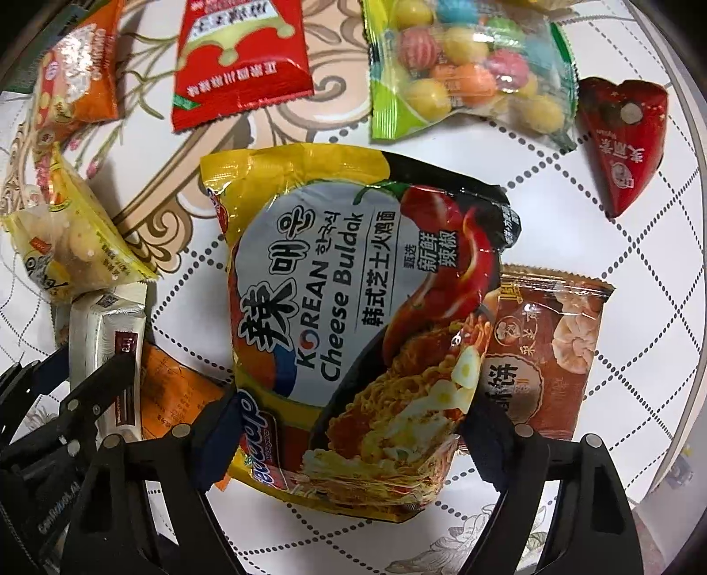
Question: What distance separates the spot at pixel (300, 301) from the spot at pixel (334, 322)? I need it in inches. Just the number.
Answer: 0.5

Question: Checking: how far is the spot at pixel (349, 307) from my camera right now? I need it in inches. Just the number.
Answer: 3.1

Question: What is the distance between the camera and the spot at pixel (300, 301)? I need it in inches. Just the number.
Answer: 3.2

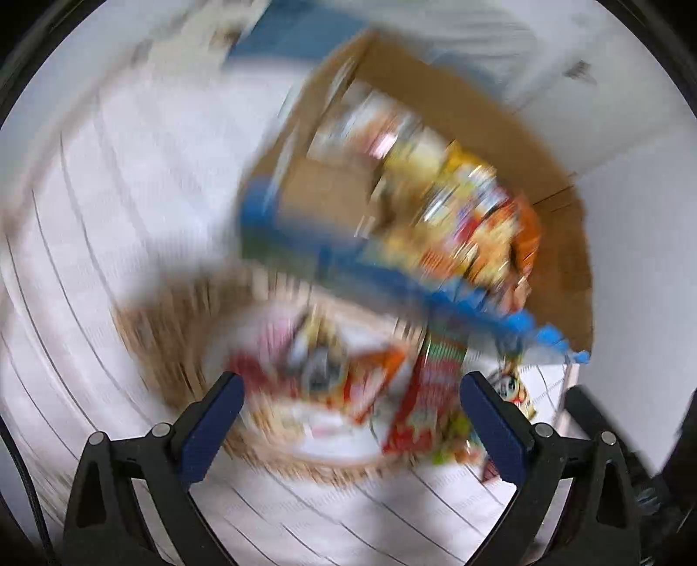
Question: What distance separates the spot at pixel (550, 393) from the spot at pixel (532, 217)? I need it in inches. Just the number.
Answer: 11.2

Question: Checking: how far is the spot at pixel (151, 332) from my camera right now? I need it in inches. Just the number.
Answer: 6.9

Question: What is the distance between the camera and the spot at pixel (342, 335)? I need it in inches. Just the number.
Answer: 9.2

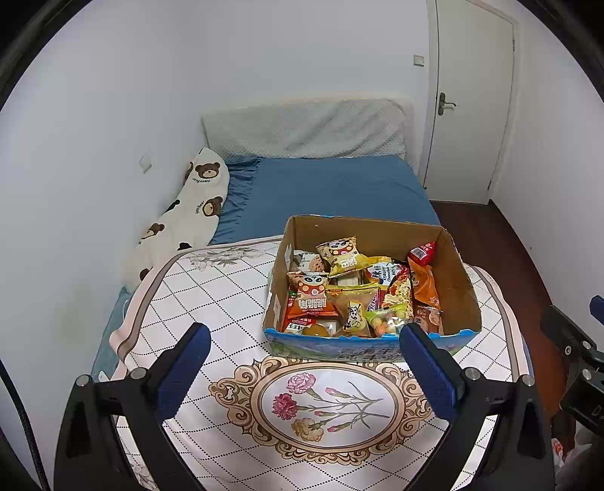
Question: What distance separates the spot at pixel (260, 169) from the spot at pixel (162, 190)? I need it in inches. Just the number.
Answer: 27.7

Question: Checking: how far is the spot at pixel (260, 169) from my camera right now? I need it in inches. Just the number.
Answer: 61.2

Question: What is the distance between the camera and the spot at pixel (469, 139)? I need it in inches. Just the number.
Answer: 55.3

